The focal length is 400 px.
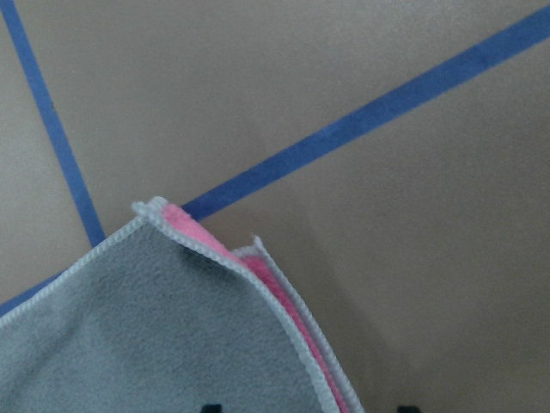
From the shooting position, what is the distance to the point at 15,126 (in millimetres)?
217

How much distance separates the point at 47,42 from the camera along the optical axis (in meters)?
0.208

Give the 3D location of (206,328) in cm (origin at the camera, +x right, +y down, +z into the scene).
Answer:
(-3.0, 5.3, 17.2)

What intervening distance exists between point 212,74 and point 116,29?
59mm

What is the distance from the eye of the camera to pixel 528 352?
13.7 centimetres

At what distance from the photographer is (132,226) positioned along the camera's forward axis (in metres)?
0.182

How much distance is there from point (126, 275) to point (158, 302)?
2.0 centimetres

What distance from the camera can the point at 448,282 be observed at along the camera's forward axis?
0.146m

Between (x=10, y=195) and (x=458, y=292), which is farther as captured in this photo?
(x=10, y=195)

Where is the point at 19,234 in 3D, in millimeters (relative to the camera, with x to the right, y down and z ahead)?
(-140, 16, 217)

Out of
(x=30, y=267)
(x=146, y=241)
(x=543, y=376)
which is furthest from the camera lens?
(x=30, y=267)

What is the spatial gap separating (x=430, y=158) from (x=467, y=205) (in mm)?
21

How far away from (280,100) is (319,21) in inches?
1.36

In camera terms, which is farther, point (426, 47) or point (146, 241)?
point (146, 241)

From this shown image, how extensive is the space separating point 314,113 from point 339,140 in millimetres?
15

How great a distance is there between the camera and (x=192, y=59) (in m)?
0.180

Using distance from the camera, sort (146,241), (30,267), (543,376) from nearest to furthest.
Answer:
(543,376) < (146,241) < (30,267)

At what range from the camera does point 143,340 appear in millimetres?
183

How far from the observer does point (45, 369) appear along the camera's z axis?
20.2 cm

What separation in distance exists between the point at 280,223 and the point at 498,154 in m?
0.085

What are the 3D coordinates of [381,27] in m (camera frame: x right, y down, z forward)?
(0.041, -0.068, 0.152)

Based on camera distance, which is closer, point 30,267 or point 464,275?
point 464,275

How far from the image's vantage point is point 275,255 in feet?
0.550
